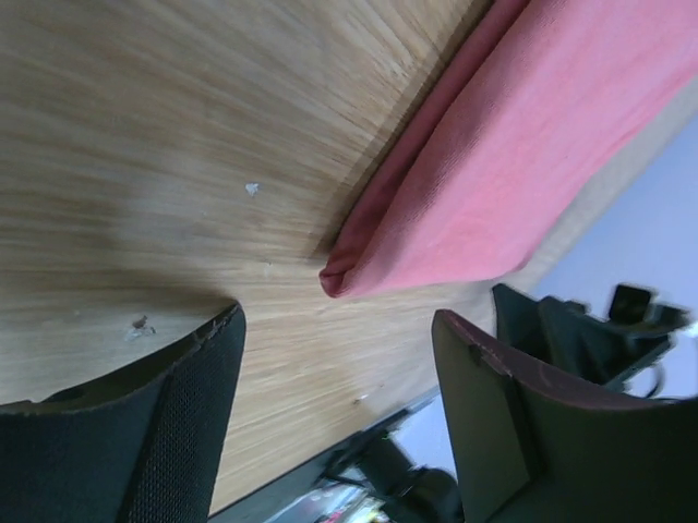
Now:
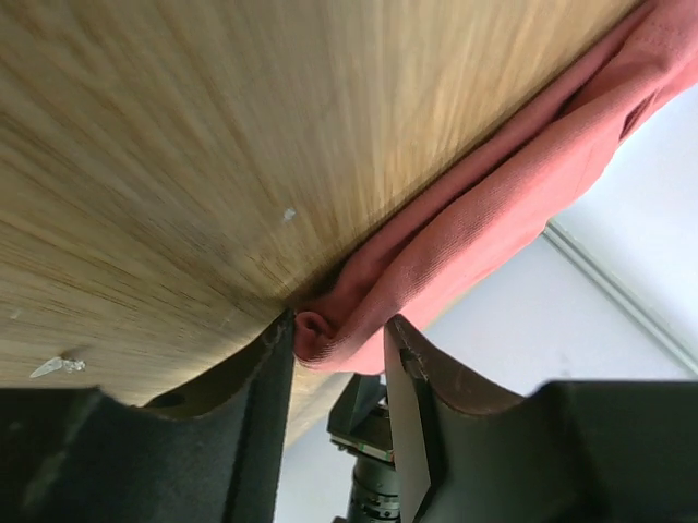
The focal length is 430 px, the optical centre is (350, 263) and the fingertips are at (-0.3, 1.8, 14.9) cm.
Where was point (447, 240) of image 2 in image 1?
[447, 151]
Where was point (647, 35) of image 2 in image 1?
out of view
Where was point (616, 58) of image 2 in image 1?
out of view
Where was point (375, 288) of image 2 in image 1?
[387, 213]
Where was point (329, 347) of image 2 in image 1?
[354, 275]
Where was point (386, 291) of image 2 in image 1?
[396, 215]
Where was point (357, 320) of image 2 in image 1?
[373, 248]
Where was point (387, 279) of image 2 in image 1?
[396, 203]
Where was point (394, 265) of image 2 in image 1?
[401, 188]
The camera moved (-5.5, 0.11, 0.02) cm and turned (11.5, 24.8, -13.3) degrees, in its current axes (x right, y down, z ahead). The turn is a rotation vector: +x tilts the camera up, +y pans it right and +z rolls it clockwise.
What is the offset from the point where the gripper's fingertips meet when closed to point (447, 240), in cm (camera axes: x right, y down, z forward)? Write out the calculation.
Same point in image 1: (447, 151)
Lens distortion: small
Without the rotation = (447, 151) rotated by (-11.5, -24.8, 13.3) degrees = (271, 244)
Shift in x = 271 − 447 = -176 px
Pixels from centre = 271 − 350 = -79 px
Depth = (focal length × move right − pixels from centre × move ahead) / shift = (430 × (-5.5) − (-79) × 0.02) / (-176) = (-2365 − (-1.58)) / (-176) = -2363.42 / (-176) = 13.4 cm
Right of the camera = (x − centre x) × depth / focal length = (447 − 350) × 13.4 / 430 = 3.0 cm
Down from the camera = (y − centre y) × depth / focal length = (240 − 263) × 13.4 / 430 = -0.7 cm
From the fingertips = (right, down, depth) − fingertips = (3.0, -0.7, 13.4) − (-0.3, 1.8, 14.9) = (3.3, -2.5, -1.5) cm
Between the fingers? no
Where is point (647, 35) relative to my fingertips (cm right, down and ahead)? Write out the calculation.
Same point in image 1: out of view, so can't triangulate
Estimated depth ≈ 13.5 cm
Right of the camera ≈ 9.5 cm
Down from the camera ≈ -7.3 cm
From the fingertips = (right, down, depth) − fingertips = (9.5, -7.3, 13.5) − (-0.3, 1.8, 14.9) = (9.8, -9.1, -1.4) cm
Between the fingers? no
